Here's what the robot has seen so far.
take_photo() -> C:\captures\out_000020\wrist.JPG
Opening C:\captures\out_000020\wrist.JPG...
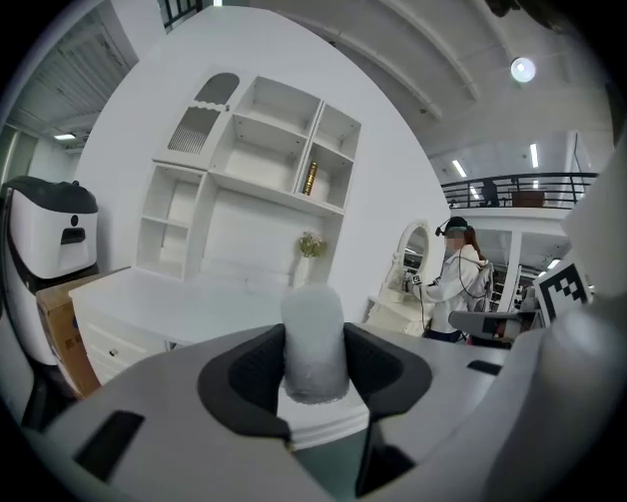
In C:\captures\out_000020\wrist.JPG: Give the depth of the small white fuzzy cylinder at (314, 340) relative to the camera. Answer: 9.6 centimeters
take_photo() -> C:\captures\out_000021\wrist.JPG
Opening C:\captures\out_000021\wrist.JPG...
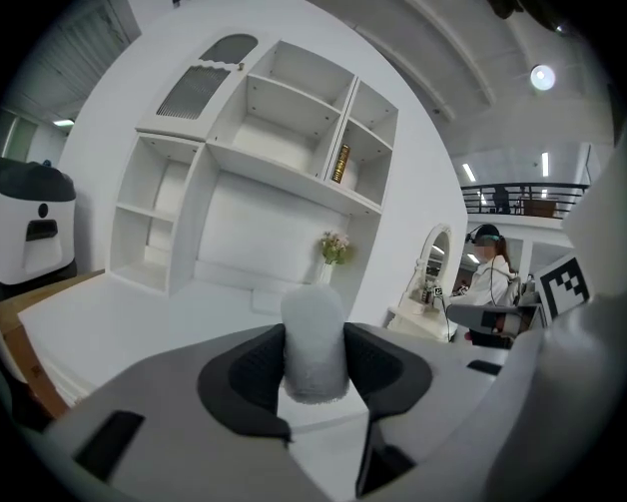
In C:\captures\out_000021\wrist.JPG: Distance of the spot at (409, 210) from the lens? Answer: 100.0 centimeters
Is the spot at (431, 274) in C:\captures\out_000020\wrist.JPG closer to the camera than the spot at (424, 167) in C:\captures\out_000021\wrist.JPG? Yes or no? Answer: no
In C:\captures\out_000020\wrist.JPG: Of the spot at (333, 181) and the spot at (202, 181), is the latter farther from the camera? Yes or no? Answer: no
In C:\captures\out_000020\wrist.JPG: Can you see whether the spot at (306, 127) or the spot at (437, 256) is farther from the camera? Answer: the spot at (437, 256)
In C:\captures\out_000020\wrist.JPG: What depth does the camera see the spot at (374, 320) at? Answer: 116.4 centimeters
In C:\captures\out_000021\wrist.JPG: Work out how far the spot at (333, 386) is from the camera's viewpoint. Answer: 8.4 centimeters
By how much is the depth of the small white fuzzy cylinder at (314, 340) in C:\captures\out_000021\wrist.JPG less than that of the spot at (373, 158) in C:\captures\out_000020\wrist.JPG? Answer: 100.6 centimeters
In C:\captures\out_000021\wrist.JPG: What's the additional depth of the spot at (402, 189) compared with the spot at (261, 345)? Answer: 86.6 centimeters
